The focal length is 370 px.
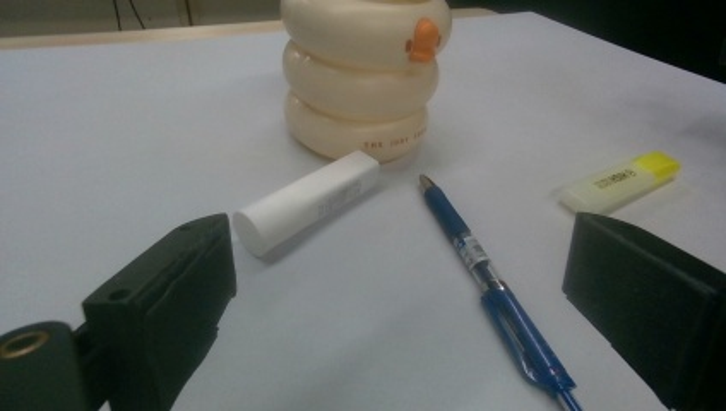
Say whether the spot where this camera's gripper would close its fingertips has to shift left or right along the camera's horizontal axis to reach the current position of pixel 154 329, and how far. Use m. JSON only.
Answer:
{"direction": "left", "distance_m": 0.044}

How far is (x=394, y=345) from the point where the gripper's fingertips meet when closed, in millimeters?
70

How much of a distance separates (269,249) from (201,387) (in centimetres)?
6.7

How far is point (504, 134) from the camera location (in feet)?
1.01

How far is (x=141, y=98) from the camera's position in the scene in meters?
0.28

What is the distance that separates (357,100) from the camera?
21.7 cm

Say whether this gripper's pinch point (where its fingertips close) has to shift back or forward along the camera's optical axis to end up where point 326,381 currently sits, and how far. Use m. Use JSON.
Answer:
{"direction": "forward", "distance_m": 0.032}

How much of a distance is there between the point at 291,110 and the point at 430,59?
0.315 feet

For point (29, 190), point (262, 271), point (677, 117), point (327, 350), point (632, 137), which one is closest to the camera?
point (327, 350)

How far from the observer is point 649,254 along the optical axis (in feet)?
0.22

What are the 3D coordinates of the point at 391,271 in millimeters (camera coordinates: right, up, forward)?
(14, -33, 189)

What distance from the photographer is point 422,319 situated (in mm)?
171

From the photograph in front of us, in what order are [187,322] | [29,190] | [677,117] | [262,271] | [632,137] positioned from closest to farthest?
1. [187,322]
2. [262,271]
3. [29,190]
4. [632,137]
5. [677,117]

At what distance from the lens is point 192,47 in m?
0.36

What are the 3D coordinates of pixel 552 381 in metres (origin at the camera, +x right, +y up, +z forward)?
(0.076, -0.070, 0.148)

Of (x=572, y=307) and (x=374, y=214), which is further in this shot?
(x=374, y=214)

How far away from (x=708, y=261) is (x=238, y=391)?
270mm

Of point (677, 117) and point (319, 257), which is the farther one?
point (677, 117)

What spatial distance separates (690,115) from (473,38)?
25.5 cm

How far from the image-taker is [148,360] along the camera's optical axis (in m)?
0.06

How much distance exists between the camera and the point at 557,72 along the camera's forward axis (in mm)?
430

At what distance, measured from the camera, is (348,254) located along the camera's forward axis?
0.19 meters

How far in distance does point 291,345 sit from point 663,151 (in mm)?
350

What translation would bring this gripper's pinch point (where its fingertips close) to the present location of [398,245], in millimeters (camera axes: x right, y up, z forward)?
(9, -14, 89)

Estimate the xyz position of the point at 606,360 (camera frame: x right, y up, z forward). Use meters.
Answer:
(0.110, -0.070, 0.166)

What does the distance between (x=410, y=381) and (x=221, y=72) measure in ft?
0.98

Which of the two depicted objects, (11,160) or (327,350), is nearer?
(327,350)
